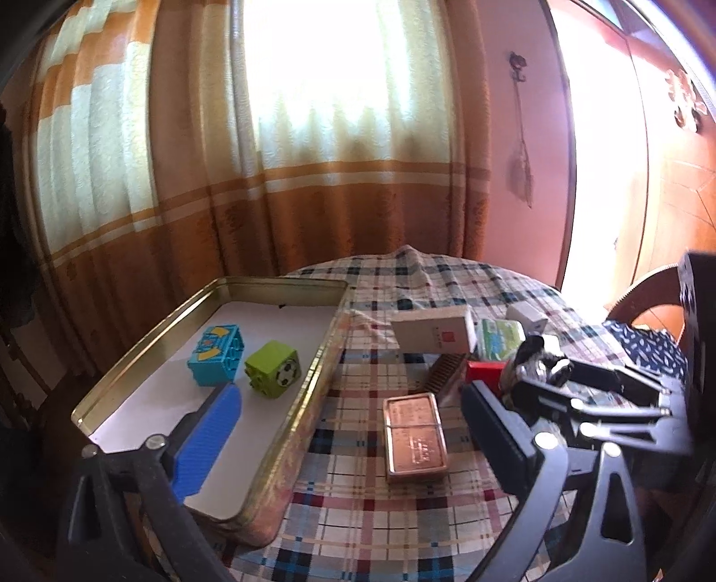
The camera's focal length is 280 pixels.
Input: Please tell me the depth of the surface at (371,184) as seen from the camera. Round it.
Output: The camera is 68 cm from the surface at (371,184).
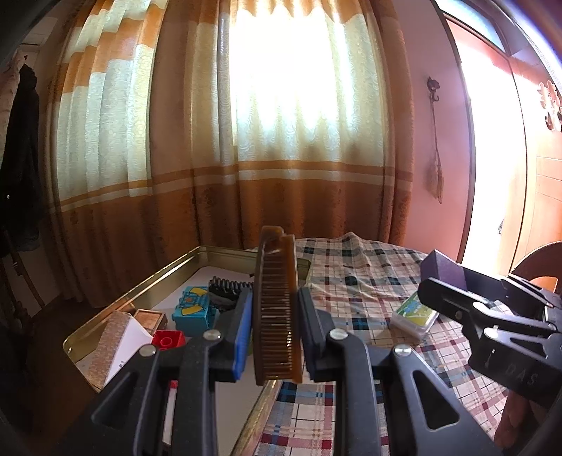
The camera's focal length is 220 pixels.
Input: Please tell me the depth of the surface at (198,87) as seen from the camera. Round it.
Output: The camera is 61 cm from the surface at (198,87).
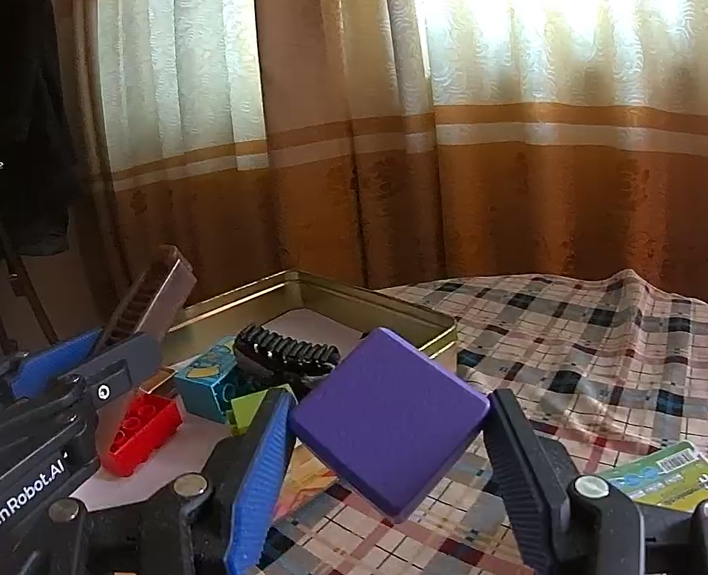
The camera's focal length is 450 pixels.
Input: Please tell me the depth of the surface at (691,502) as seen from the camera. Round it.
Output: The camera is 14 cm from the surface at (691,502).
